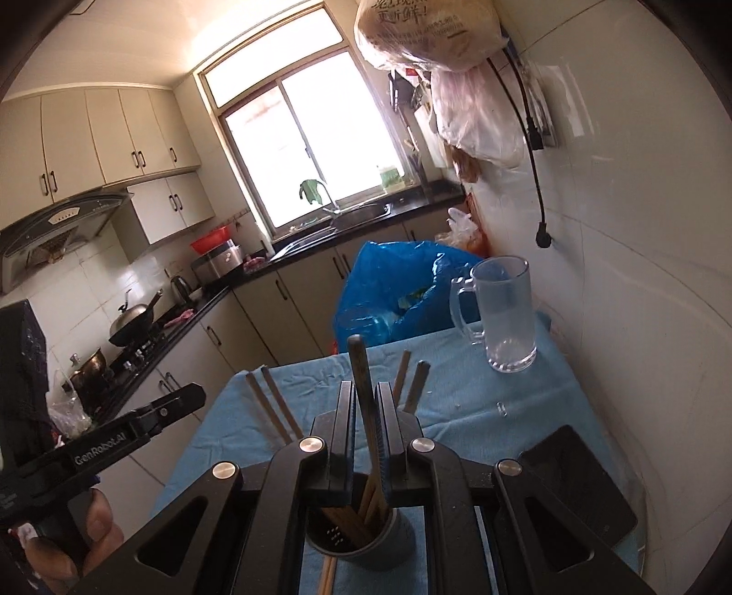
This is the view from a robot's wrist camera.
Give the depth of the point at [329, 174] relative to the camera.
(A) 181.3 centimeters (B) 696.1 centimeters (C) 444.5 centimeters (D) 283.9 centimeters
(A)
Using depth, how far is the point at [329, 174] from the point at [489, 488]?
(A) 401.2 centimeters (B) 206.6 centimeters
(B)
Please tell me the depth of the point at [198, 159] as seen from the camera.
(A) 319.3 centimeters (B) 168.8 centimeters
(B)
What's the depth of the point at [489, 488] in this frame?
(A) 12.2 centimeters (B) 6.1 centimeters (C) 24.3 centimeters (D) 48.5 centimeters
(B)
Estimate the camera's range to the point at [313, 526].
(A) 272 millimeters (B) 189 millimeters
(B)
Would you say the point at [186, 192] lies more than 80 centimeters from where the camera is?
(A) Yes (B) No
(A)
